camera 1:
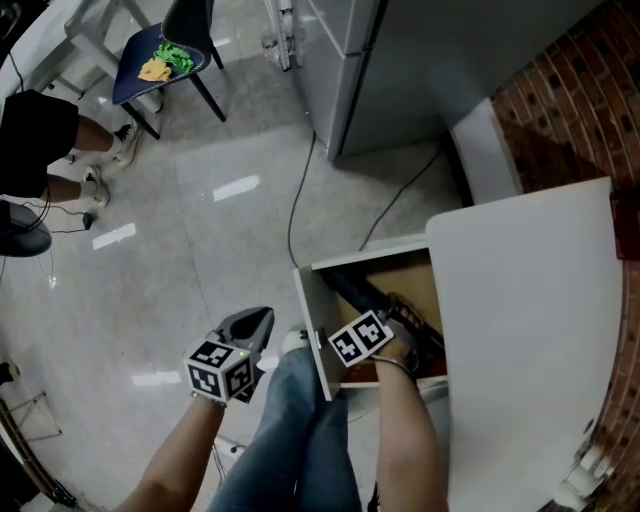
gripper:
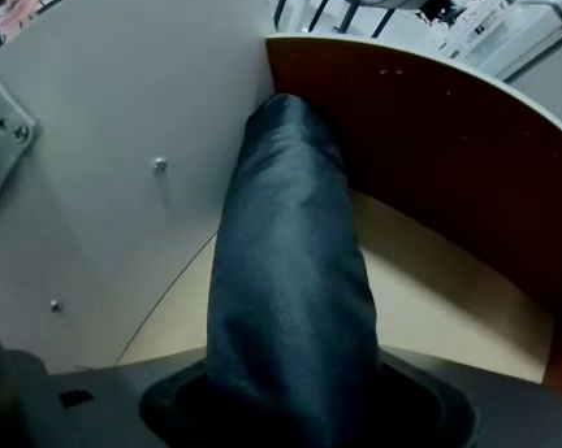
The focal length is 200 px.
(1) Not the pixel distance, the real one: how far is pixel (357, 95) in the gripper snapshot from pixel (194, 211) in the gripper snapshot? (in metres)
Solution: Measured in 3D, the distance from pixel (357, 95) in the gripper snapshot to pixel (194, 211) in the gripper snapshot is 0.119 metres.
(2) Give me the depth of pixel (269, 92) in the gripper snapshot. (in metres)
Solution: Pixel (269, 92) in the gripper snapshot lies at roughly 0.126 metres from the camera.
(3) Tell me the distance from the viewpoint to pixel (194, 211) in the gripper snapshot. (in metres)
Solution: The range from the camera to pixel (194, 211) in the gripper snapshot is 0.130 metres.
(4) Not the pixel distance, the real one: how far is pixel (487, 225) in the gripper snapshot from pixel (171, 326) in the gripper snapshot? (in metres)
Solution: The Euclidean distance from pixel (487, 225) in the gripper snapshot to pixel (171, 326) in the gripper snapshot measures 0.216 metres.
